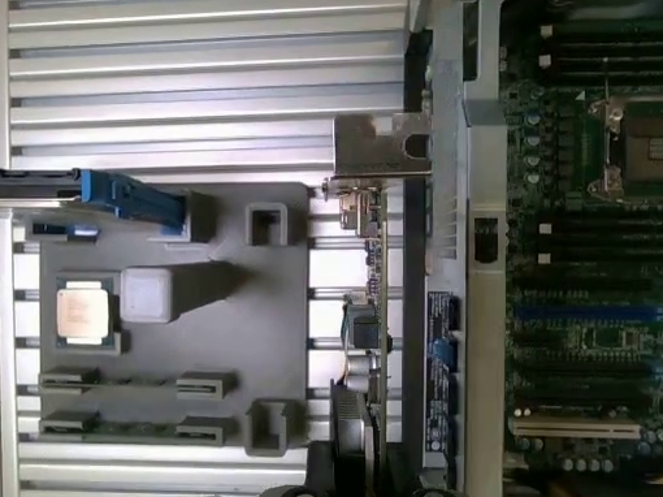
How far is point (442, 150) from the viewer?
31.7 cm

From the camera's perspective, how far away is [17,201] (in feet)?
0.840

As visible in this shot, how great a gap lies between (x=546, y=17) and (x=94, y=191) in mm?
319

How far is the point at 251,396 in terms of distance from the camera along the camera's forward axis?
39.9 cm

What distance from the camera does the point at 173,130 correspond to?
1.348 ft

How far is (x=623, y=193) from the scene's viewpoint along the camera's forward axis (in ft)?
1.198

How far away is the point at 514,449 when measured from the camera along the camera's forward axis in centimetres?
36.7

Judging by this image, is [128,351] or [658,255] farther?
[128,351]

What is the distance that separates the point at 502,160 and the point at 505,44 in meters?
0.189

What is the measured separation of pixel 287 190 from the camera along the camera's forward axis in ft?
1.315

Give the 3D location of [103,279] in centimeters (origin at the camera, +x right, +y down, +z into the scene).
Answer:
(-17.9, 2.4, 39.6)

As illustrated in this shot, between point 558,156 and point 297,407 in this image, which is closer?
point 558,156

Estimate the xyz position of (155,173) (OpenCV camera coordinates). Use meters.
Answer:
(-0.143, -0.060, 0.411)

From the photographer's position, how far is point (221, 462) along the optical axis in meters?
0.402

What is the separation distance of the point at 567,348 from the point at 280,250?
0.732ft

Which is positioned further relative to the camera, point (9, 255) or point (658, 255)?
point (9, 255)

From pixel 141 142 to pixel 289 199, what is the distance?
0.131 meters
